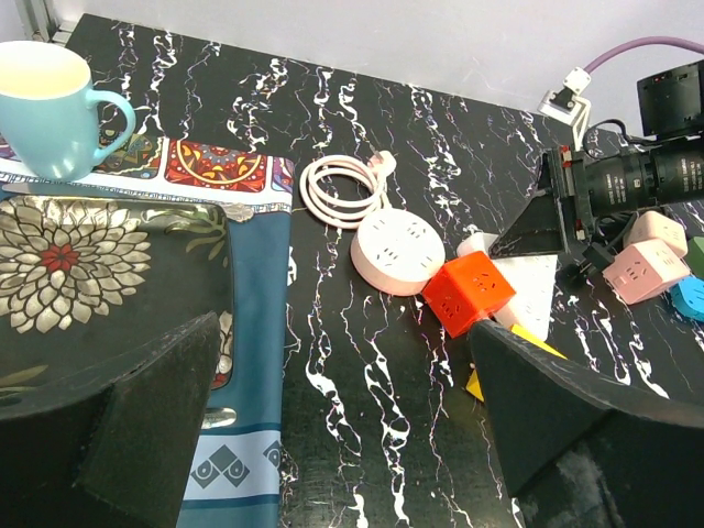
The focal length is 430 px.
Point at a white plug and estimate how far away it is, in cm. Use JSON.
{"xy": [397, 252], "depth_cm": 45.5}
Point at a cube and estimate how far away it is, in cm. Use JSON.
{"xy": [646, 268], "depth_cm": 52.3}
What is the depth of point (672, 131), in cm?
37.3
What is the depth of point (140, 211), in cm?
40.4
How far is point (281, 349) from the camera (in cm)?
37.6
